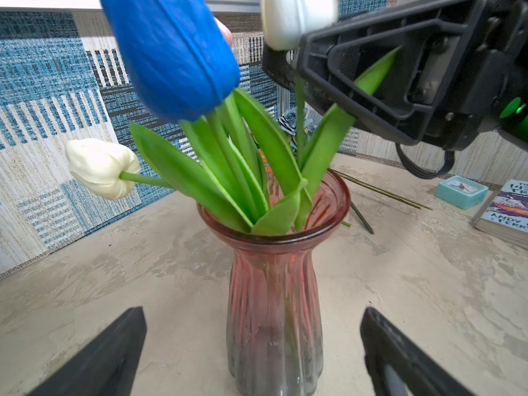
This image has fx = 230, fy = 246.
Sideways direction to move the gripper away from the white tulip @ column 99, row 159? Right.
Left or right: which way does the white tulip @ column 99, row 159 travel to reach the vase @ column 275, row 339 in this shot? Right.
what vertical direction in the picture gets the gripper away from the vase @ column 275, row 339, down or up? Up.
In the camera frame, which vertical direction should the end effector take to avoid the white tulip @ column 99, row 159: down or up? Down.
